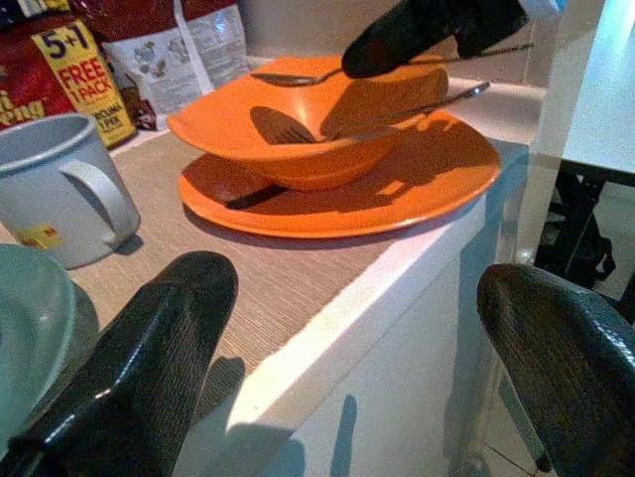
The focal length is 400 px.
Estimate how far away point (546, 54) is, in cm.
27.7
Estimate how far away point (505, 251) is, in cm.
39.5
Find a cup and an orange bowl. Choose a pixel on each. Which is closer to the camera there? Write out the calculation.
Cup: pixel (66, 206), depth: about 23.8 cm
Orange bowl: pixel (232, 123), depth: about 31.2 cm
Compare the depths: 23.8 < 31.2
Closer: cup
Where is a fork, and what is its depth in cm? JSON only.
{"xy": [292, 134], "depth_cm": 33.6}
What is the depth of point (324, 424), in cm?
23.6
